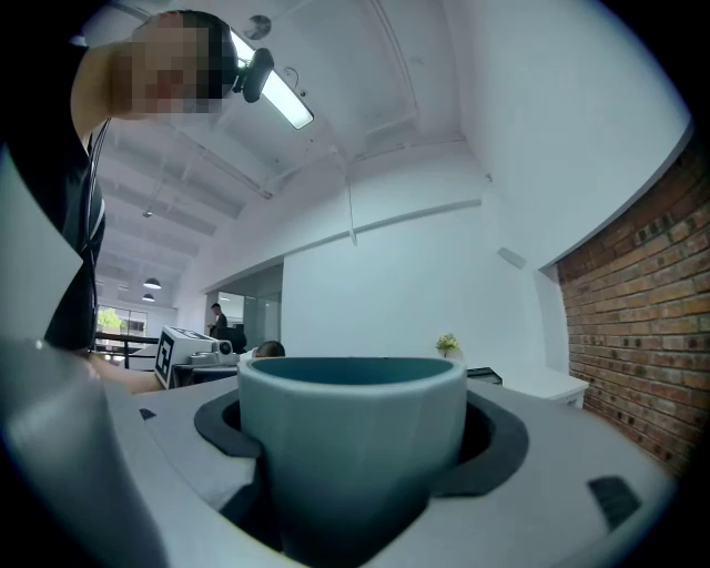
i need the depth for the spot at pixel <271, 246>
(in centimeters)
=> 219 cm
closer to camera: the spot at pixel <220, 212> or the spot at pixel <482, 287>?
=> The spot at pixel <482, 287>
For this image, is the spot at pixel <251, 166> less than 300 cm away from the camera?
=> Yes
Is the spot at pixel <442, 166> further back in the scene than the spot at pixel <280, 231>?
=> No
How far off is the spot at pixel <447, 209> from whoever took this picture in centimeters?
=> 128 cm
